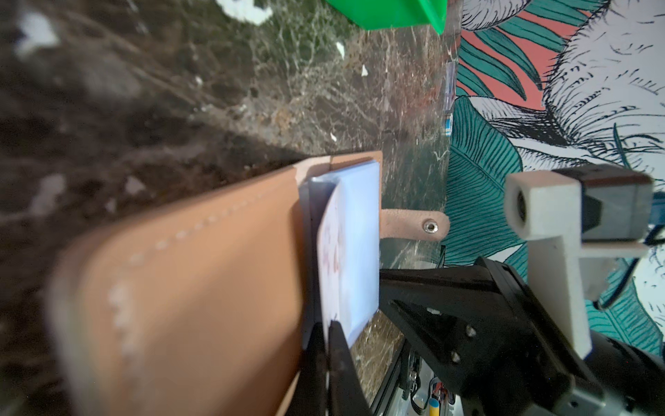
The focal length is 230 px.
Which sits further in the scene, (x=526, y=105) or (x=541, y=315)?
(x=526, y=105)

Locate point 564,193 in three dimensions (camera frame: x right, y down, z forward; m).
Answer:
(0.111, -0.003, 0.109)

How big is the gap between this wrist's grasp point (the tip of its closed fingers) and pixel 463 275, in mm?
116

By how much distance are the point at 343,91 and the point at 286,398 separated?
125 mm

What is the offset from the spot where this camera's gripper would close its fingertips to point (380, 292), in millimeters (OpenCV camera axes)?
(39, 9, 70)

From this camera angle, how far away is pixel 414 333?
6.29 inches

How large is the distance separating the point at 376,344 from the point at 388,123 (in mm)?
178

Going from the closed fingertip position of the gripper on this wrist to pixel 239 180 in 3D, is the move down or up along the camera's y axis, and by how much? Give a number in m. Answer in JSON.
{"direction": "up", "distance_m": 0.057}

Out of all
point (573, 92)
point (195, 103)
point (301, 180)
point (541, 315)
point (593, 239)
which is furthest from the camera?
point (573, 92)

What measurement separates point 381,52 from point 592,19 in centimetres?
59.3

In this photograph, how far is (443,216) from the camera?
0.164m

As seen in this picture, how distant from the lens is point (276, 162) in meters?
0.086

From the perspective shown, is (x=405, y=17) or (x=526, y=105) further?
(x=526, y=105)

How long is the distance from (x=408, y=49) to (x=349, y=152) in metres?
0.135

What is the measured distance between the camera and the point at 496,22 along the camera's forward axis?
20.37 inches

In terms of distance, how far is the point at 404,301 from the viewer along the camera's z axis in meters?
0.156

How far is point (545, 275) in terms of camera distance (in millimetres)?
131

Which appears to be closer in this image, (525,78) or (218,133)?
(218,133)

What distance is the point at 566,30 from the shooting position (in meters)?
0.460

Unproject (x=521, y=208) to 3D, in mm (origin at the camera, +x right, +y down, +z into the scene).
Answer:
(102, 4, 121)

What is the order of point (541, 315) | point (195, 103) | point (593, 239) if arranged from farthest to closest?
point (541, 315), point (593, 239), point (195, 103)

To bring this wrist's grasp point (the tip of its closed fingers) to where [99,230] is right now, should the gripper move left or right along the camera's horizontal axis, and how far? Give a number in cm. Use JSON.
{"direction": "left", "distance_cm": 4.4}

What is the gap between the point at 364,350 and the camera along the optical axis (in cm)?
18.4

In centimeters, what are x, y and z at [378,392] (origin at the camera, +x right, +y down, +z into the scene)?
(5.2, 17.4, 22.6)

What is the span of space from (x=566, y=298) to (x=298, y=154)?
0.151m

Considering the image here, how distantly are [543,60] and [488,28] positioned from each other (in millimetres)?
131

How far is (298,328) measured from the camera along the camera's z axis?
8.6cm
